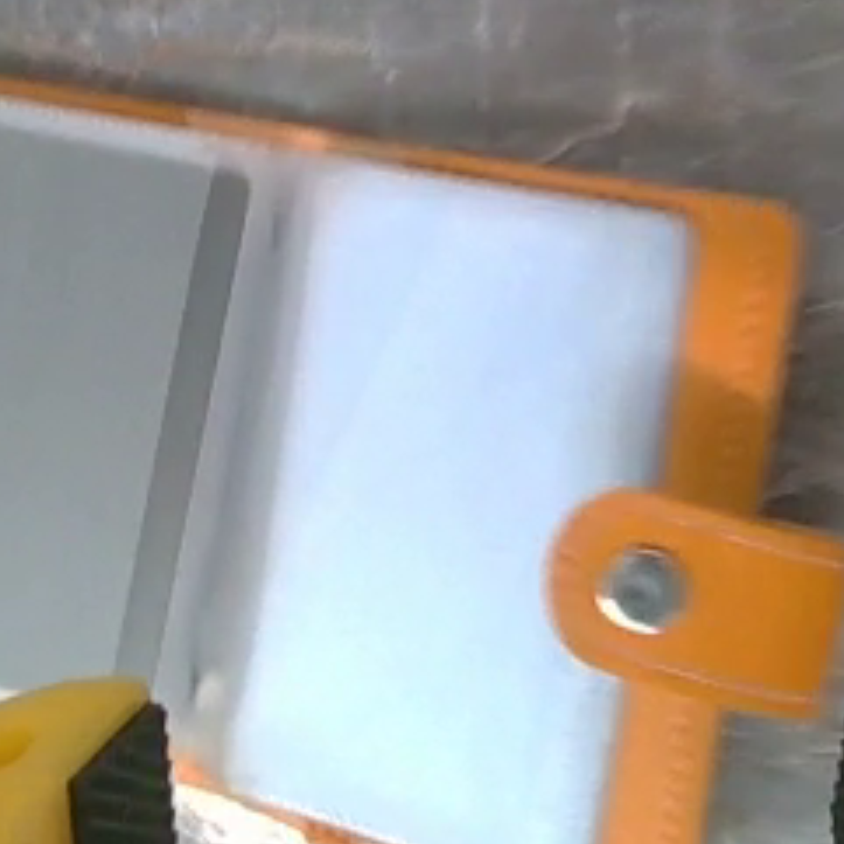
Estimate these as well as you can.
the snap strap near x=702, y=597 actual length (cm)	4
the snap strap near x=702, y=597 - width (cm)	2
